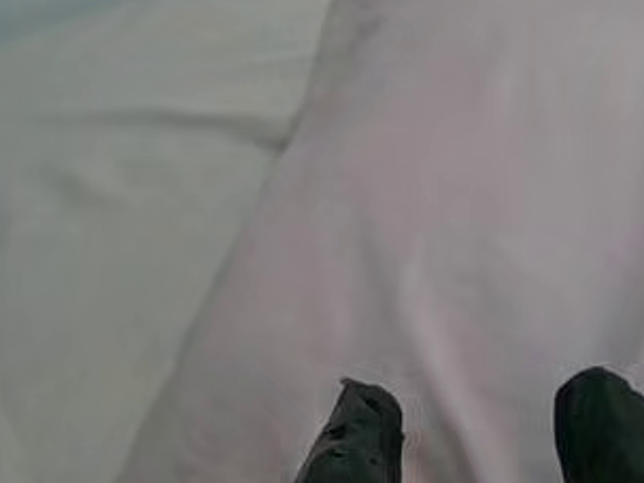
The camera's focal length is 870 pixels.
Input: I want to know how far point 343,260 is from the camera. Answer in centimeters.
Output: 24.1 cm
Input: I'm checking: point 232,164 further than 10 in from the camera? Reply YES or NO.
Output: YES
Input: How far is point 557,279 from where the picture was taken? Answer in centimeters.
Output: 21.1 cm
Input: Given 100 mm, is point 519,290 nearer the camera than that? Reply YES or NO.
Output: NO
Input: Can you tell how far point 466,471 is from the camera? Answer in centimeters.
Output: 20.5 cm
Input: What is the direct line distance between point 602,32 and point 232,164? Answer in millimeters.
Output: 319 mm
